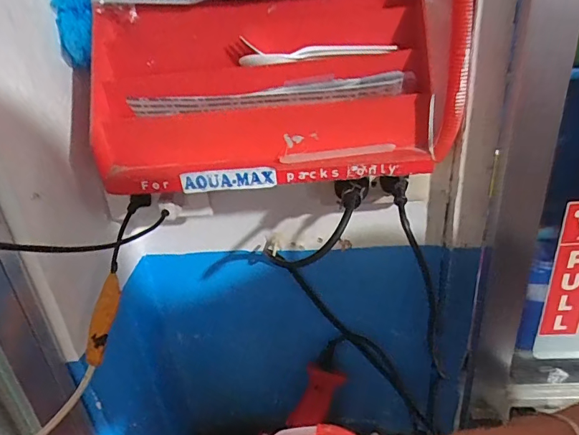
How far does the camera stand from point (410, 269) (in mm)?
628

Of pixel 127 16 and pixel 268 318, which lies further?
pixel 268 318

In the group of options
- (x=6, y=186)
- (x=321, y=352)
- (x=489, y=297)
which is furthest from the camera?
(x=321, y=352)

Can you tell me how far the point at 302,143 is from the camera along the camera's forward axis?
1.360 ft

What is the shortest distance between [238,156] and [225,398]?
491 mm

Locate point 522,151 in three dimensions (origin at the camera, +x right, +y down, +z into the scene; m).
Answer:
(0.283, -0.080, 0.547)

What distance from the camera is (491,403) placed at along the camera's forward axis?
66.2 centimetres

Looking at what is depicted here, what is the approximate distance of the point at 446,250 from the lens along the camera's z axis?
1.961 feet

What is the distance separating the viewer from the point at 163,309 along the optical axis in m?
0.682

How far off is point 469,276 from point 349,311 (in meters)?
0.176

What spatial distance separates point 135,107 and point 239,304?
1.190 feet

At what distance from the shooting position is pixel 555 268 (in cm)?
55.7

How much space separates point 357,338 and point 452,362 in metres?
0.153

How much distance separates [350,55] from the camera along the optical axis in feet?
1.385

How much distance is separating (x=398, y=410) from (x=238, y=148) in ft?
1.803

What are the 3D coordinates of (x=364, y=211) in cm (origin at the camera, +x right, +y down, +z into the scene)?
(9.6, -0.8, 57.9)

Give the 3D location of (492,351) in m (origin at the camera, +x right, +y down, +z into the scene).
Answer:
(0.308, 0.203, 0.682)

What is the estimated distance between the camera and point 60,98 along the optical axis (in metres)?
0.443

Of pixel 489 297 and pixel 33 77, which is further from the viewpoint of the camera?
pixel 489 297

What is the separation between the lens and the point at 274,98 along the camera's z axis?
38.8 cm

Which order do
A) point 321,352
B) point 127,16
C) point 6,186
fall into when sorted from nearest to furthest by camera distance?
1. point 6,186
2. point 127,16
3. point 321,352

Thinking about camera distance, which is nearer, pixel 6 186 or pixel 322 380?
pixel 6 186

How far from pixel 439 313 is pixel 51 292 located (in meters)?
0.512
